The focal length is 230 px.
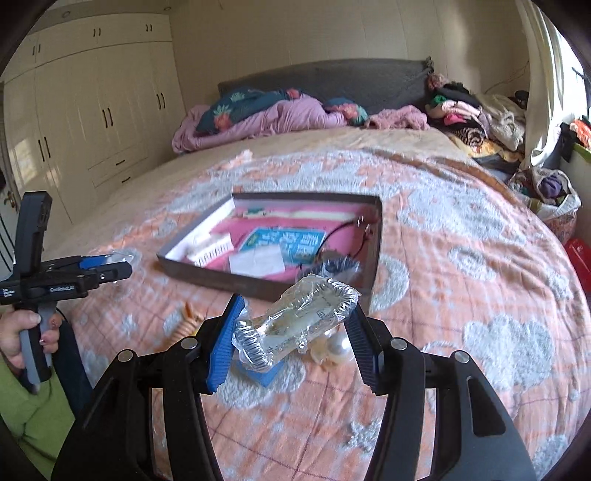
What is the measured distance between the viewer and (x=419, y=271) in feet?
0.807

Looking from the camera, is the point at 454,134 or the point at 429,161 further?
the point at 454,134

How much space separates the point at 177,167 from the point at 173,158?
1.609 meters

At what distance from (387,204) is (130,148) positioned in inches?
101.34

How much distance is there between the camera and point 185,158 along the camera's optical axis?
1.360 metres

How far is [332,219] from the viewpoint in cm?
38.6

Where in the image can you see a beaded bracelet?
(296, 322)

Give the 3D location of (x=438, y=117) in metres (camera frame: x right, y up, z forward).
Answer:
(1.047, 0.903, 1.210)

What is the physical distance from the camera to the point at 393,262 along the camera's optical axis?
0.888 ft

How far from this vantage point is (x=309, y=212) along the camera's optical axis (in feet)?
1.351

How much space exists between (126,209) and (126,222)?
0.619ft

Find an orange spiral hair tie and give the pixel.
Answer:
(188,324)

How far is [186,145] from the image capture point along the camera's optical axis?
4.960ft

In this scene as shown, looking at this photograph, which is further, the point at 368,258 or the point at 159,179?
the point at 159,179

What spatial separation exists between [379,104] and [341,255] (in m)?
1.892

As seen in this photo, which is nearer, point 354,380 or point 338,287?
point 338,287

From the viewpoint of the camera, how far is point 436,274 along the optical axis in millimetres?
236

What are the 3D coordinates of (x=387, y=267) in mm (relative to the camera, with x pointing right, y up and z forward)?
(117, -31, 265)

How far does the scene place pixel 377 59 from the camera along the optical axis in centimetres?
144.3
